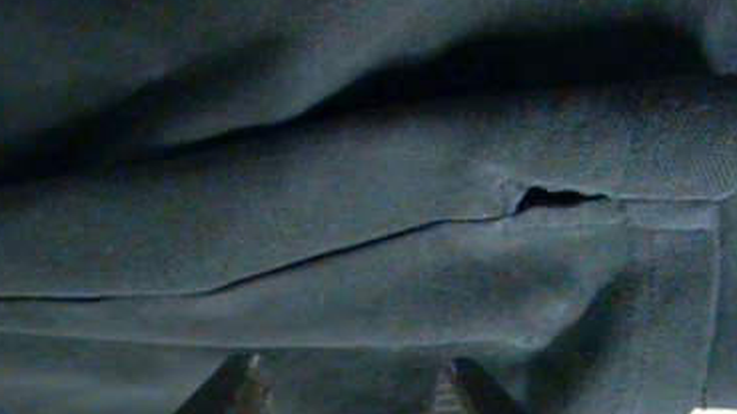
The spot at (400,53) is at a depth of 15.5 cm.
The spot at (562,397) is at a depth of 19.6 cm.
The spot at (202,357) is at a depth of 20.9 cm.
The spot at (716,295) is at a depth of 17.5 cm.
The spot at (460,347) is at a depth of 19.7 cm.
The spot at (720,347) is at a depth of 18.3 cm.
